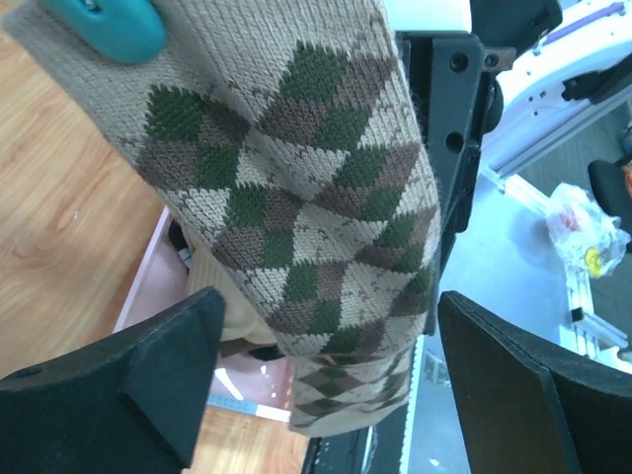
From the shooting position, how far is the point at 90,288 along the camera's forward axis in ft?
1.511

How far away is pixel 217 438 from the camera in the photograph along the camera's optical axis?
45.3 cm

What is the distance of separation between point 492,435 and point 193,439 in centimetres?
7.9

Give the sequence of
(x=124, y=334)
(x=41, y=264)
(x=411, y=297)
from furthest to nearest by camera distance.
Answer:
(x=41, y=264), (x=411, y=297), (x=124, y=334)

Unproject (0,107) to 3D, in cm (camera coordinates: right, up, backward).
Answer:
(-36.4, 15.0, -50.0)

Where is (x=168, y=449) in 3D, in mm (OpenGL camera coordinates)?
(-35, -50, -101)

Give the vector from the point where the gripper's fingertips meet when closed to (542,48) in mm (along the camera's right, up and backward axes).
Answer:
(184, 176, -198)

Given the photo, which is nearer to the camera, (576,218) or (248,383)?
(248,383)

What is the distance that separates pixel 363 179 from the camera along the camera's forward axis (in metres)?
0.111

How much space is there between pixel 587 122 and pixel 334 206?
36.13 inches

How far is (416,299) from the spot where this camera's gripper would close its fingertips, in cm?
3.2

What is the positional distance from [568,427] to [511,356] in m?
0.022

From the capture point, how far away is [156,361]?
94mm

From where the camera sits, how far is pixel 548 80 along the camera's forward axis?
1.165 feet

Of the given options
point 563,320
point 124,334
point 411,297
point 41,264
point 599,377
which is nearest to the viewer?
point 599,377

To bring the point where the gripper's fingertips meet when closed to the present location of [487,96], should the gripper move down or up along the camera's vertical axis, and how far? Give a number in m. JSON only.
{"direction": "up", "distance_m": 0.088}

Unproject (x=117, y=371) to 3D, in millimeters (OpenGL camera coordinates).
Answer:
(-36, -25, -79)

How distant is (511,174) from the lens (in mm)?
982

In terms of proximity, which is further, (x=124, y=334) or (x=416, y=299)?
(x=416, y=299)

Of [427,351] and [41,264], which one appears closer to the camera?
[41,264]

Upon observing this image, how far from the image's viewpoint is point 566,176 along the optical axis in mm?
3062

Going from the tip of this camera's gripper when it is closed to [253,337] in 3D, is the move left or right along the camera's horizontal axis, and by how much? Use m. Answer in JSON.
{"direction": "left", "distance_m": 0.070}

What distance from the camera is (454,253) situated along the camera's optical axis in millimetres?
784

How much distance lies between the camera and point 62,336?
42.8 centimetres

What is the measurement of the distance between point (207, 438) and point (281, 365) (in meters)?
0.115

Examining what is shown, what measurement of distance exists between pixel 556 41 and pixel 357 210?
0.337 metres

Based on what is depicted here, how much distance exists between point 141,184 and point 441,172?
0.457 meters
